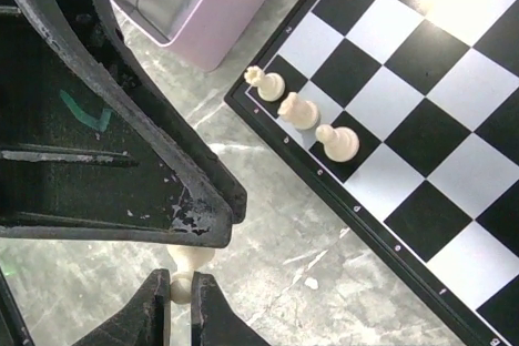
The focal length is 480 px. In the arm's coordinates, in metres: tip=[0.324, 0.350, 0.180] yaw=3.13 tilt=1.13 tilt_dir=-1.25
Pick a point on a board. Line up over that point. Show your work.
Board: pixel (482, 61)
Going straight down, the gripper lands at: (359, 289)
Offset right in the image ≈ 0.077 m
Offset up in the image ≈ 0.114 m
Image right, in the arm's axes = (cos(yaw), sin(yaw)) = (cos(3.13), sin(3.13)) = (-1.000, 0.012)
Image up, in the arm's axes = (-sin(yaw), cos(yaw)) = (-0.012, -1.000)
Move = offset right × image right + offset up × image up = 0.077 × (-1.000, 0.012) + 0.114 × (-0.012, -1.000) = (-0.078, -0.113) m
Goal = tip + move = (0.324, 0.350) + (-0.078, -0.113) = (0.246, 0.237) m
Length of the move = √((-0.078)² + (-0.113)²) = 0.137 m
Lined up before the move (within 0.02 m)? 0.137 ≥ 0.02, so no
